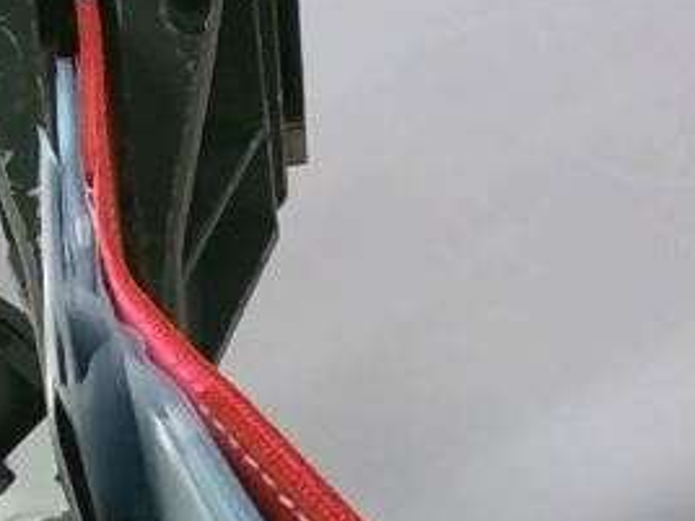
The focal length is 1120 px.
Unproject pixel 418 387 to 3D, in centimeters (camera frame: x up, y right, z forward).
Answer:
(-8.2, 4.2, 73.2)

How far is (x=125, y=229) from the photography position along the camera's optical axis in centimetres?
17.8

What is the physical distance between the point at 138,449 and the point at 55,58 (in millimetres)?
75

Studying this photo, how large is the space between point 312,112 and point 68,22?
0.503m

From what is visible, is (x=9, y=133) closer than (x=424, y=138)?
Yes

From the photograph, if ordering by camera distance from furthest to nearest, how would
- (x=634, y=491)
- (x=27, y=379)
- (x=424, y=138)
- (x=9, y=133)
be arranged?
(x=634, y=491) > (x=424, y=138) > (x=27, y=379) > (x=9, y=133)

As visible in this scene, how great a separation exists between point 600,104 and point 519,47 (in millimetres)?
54

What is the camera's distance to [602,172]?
2.225 feet

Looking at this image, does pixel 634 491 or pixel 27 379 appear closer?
pixel 27 379

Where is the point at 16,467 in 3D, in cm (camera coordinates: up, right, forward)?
(-7.8, -12.6, 40.9)

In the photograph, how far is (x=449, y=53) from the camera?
0.666m

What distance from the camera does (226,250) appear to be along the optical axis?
22.7 cm

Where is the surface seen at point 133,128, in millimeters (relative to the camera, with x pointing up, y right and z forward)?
(21, -35, 181)

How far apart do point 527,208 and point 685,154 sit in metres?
0.085

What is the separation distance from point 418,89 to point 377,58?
0.096ft

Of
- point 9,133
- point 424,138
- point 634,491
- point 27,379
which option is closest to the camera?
point 9,133

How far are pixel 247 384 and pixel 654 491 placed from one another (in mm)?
261

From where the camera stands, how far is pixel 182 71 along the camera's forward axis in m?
0.182

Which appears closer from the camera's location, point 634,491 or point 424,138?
point 424,138

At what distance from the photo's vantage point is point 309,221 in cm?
70.5

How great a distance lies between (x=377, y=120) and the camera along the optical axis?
68.2cm

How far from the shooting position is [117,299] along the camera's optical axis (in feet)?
0.488

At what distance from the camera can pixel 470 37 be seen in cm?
66.2
